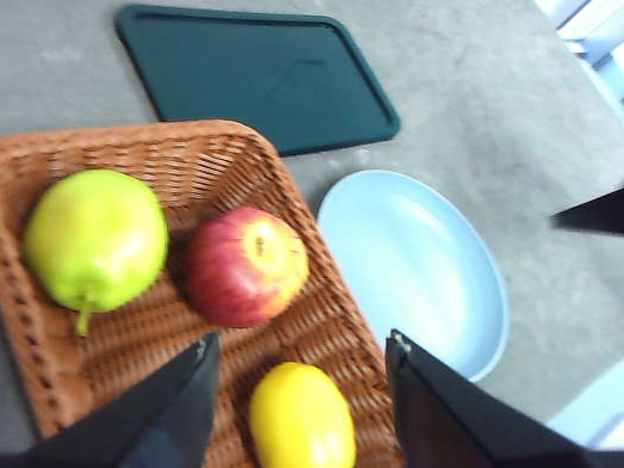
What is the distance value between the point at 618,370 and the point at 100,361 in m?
0.538

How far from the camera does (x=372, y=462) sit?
34.4 centimetres

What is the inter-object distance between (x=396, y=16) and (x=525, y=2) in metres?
0.388

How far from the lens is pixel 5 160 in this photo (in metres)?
0.288

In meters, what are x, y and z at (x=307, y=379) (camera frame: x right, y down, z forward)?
(-0.003, 0.085, 0.315)

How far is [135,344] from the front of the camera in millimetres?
327

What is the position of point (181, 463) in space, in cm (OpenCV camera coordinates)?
(-2.5, 4.3, 10.2)

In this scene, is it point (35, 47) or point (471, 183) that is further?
point (471, 183)

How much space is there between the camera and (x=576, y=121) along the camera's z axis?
0.835m

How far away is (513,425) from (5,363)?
0.295m

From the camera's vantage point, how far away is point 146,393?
0.097 m

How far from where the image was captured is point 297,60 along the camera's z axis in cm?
56.1

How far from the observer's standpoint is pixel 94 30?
44.9 cm

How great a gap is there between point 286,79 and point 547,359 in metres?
0.374

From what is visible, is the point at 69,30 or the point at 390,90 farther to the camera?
the point at 390,90

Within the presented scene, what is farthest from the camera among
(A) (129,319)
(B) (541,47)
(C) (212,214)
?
(B) (541,47)

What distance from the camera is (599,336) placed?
593mm

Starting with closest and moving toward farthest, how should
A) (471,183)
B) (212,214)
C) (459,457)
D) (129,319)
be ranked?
(459,457)
(129,319)
(212,214)
(471,183)

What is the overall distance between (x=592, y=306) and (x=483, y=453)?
61.0 centimetres

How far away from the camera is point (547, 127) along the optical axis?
0.777 metres

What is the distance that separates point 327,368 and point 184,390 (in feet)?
0.876

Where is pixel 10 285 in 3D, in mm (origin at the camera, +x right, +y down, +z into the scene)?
(-144, 25, 257)

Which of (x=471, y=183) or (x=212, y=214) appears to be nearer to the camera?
(x=212, y=214)
